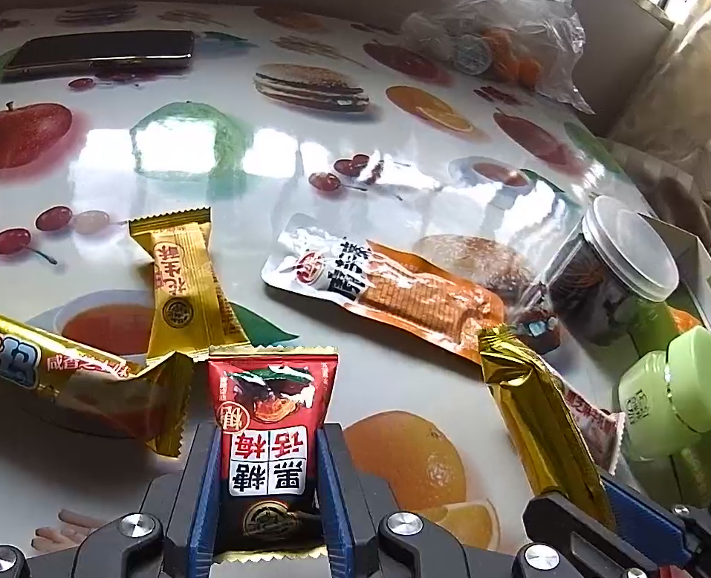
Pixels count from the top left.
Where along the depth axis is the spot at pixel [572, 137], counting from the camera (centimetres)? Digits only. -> 45.9
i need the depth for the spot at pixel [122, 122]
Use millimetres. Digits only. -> 250
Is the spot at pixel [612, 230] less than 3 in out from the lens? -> no
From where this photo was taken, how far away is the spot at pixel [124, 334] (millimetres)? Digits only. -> 164
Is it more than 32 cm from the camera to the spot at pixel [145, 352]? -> no
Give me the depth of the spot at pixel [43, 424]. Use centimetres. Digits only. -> 13.1
